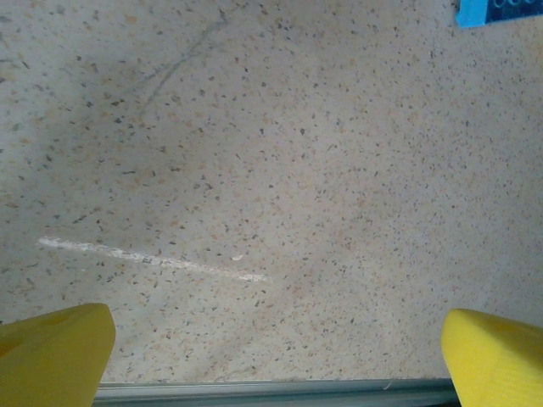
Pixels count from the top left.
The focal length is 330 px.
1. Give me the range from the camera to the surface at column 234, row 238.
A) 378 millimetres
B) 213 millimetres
B
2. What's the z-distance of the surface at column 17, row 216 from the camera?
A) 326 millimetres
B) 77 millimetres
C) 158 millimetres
C
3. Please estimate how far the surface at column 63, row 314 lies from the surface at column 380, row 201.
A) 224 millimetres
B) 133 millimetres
A
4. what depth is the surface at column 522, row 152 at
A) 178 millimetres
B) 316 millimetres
B
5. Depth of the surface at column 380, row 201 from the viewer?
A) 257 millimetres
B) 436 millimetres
A
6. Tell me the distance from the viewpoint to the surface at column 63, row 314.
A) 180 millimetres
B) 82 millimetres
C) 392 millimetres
B
